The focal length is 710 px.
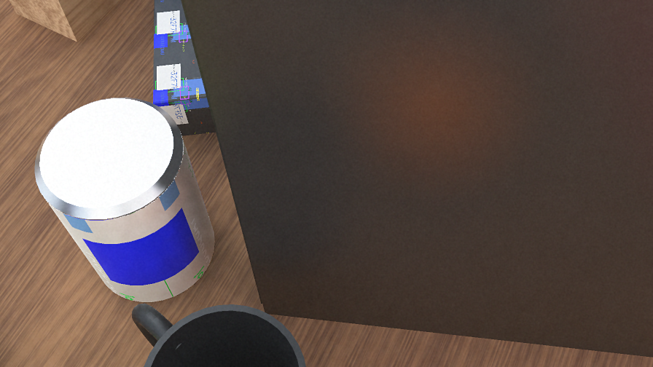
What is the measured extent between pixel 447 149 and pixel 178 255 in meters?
0.192

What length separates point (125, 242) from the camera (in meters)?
0.360

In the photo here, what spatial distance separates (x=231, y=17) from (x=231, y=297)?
0.808 feet

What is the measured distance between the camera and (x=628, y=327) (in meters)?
0.372

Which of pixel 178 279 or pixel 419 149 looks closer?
pixel 419 149

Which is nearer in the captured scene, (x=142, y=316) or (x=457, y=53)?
(x=457, y=53)

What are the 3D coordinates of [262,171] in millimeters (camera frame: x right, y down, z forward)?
(-26, -5, 288)

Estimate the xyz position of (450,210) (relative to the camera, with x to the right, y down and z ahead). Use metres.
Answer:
(0.051, 0.011, 0.295)

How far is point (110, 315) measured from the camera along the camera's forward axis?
425mm

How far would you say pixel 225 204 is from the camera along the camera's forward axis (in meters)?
0.464

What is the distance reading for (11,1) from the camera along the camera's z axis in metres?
0.547

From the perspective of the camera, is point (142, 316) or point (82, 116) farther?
point (82, 116)

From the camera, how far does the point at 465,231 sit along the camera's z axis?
30.9 cm

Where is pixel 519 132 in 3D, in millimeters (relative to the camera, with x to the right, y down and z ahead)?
(66, -18, 245)

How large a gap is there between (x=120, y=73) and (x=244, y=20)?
0.337 meters

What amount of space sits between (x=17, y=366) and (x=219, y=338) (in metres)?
0.141

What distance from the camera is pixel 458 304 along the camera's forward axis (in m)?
0.376

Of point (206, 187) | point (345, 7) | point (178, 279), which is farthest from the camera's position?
point (206, 187)

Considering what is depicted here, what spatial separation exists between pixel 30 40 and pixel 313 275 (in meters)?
0.323

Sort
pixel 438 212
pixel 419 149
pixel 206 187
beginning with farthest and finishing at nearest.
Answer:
pixel 206 187, pixel 438 212, pixel 419 149

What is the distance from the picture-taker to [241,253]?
44.4 cm

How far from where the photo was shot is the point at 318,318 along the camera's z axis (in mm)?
419

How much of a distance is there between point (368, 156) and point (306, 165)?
0.086 ft
